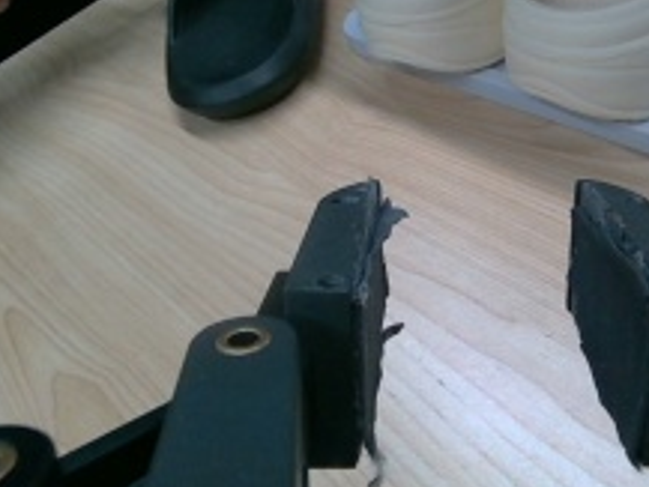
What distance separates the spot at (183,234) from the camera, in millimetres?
About 326 mm
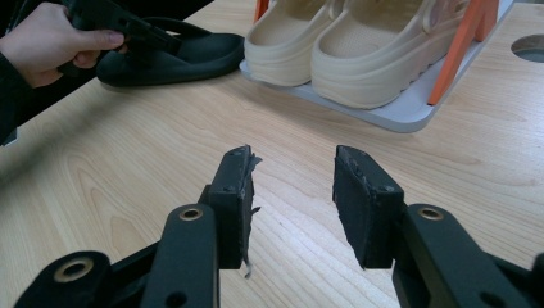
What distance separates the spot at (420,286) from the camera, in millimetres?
About 65 mm
